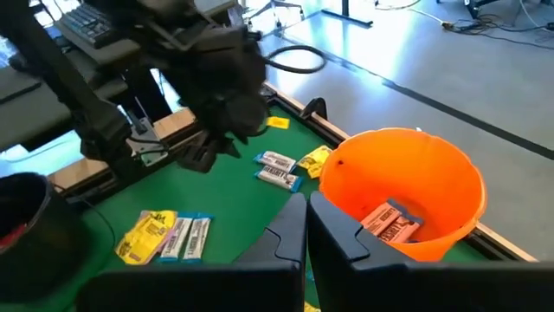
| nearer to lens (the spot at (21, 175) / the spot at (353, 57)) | The spot at (21, 175). |
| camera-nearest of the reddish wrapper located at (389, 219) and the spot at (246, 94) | The spot at (246, 94). |
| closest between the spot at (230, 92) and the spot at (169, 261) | The spot at (230, 92). |
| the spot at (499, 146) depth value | 157.9 centimeters. |
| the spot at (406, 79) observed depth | 222.1 centimeters. |
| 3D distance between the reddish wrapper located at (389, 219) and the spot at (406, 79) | 210.9 centimeters. |
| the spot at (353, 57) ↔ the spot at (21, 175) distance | 259.4 centimeters. |
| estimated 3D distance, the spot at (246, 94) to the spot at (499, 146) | 178.1 centimeters. |
